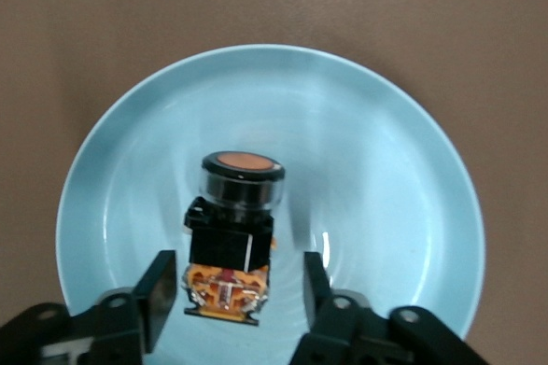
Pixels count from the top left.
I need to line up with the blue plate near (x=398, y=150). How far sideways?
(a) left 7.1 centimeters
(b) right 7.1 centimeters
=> (b) right 7.1 centimeters
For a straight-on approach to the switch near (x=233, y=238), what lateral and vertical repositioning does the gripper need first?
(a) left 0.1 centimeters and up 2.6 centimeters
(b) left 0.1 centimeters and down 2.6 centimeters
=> (a) left 0.1 centimeters and up 2.6 centimeters
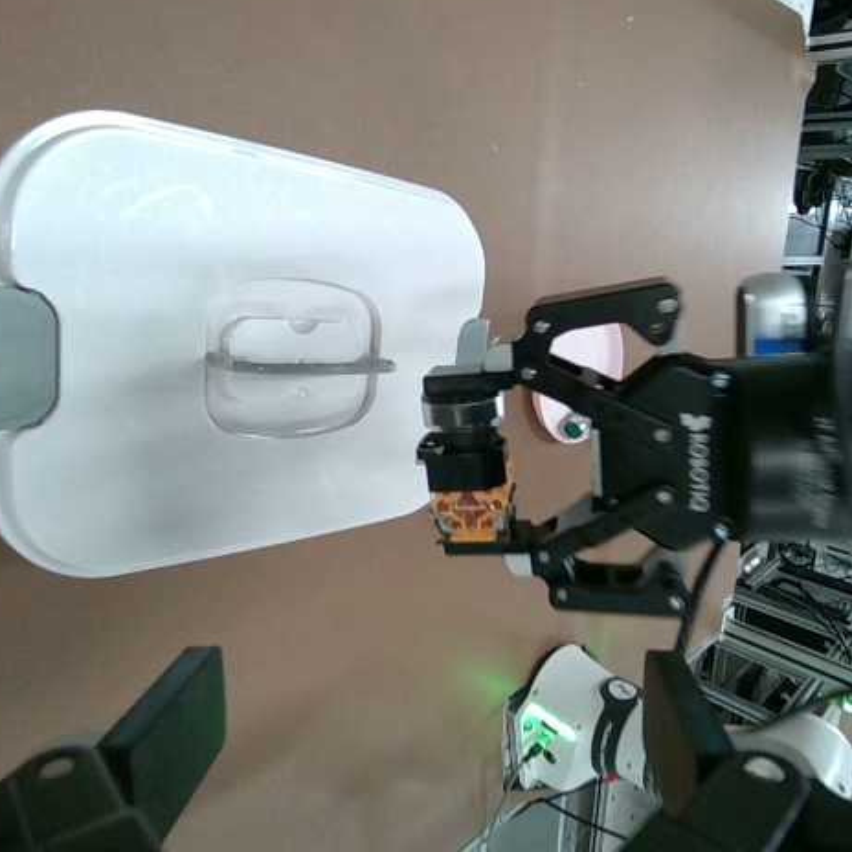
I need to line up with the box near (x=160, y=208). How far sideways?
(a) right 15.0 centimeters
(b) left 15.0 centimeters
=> (b) left 15.0 centimeters
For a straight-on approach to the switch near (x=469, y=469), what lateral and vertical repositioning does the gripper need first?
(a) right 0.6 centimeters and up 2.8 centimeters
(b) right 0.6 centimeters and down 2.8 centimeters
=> (a) right 0.6 centimeters and up 2.8 centimeters
